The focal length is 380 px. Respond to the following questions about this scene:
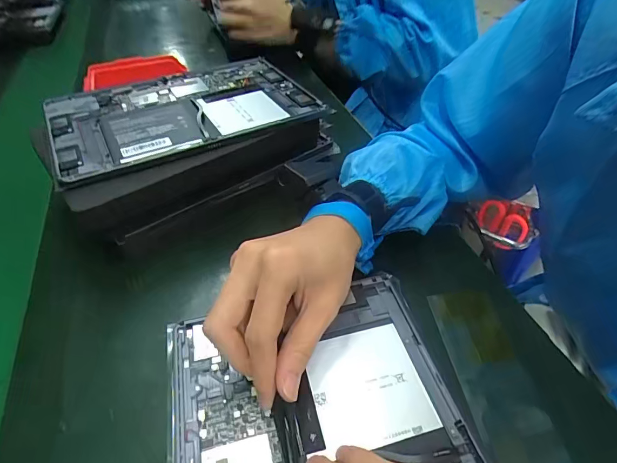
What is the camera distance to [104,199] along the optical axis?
0.302m

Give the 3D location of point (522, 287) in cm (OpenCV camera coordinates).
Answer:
(27.2, 7.1, 48.4)

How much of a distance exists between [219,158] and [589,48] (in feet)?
0.930

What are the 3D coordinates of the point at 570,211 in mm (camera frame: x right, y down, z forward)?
(195, -15, 284)

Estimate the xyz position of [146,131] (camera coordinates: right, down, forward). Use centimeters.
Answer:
(-15.8, -9.7, 37.0)

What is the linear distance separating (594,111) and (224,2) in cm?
73.9

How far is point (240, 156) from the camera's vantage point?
36.6 cm

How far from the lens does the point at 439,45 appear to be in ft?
2.019

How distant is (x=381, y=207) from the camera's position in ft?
1.060

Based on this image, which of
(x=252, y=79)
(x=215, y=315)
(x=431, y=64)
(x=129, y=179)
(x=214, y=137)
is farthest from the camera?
(x=431, y=64)

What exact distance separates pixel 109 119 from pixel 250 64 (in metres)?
0.198

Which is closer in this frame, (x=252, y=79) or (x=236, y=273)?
(x=236, y=273)

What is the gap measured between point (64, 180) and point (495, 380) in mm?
434

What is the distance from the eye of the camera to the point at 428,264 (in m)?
0.368

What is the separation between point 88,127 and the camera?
377mm

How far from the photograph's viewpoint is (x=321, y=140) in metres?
0.471

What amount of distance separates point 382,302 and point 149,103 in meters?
0.332

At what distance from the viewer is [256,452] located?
217mm

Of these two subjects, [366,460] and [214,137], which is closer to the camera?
[366,460]

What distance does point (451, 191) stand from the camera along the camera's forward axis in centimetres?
37.7

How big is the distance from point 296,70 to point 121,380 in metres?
0.685

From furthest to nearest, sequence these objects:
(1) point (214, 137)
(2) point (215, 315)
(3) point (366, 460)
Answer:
(1) point (214, 137) > (2) point (215, 315) > (3) point (366, 460)

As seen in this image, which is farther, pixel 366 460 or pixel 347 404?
pixel 347 404
